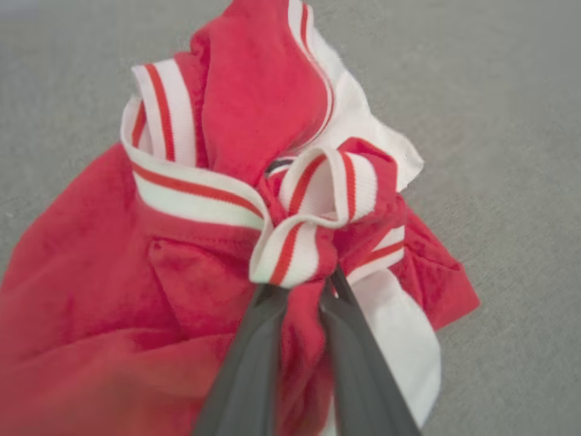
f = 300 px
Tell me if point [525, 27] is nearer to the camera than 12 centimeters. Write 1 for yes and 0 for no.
0
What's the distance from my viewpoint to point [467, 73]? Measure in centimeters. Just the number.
23.7
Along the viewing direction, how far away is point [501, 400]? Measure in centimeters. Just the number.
16.7
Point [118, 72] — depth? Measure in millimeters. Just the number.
205
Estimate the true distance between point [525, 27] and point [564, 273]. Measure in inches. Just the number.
10.0
